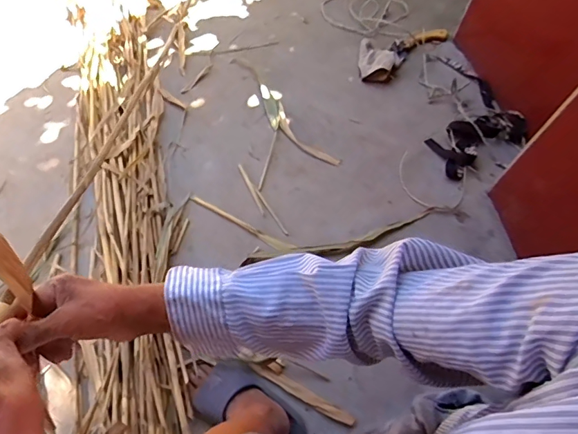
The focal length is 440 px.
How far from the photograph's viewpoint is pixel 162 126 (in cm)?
127.8

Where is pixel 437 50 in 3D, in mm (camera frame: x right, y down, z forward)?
(496, -556, 1451)

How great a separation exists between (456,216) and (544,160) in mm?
239

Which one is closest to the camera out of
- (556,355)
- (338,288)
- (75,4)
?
(556,355)

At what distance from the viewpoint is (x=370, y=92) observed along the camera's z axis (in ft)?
4.475

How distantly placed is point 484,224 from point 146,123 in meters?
0.951

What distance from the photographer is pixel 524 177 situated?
38.45 inches

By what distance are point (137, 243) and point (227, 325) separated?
67.1 centimetres

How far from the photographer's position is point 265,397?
86.1 centimetres

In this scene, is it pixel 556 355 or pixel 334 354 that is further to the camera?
pixel 334 354

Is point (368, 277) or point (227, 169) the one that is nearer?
point (368, 277)

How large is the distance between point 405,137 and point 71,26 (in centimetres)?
122.9

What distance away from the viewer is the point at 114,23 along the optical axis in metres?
1.517

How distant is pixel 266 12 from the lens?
164.1 centimetres

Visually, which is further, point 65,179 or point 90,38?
point 90,38

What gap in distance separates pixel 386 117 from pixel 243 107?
431mm

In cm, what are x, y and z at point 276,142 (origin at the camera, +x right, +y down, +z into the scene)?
(-3.6, -21.1, 122.8)

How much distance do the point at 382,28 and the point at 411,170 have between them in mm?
608

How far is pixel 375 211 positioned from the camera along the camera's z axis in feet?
3.743

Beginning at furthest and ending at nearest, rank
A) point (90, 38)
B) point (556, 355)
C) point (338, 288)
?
point (90, 38), point (338, 288), point (556, 355)

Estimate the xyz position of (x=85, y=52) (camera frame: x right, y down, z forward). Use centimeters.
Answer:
(-66.5, -53.6, 142.3)

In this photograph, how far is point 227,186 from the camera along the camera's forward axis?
1.168m

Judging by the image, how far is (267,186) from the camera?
115.7 cm
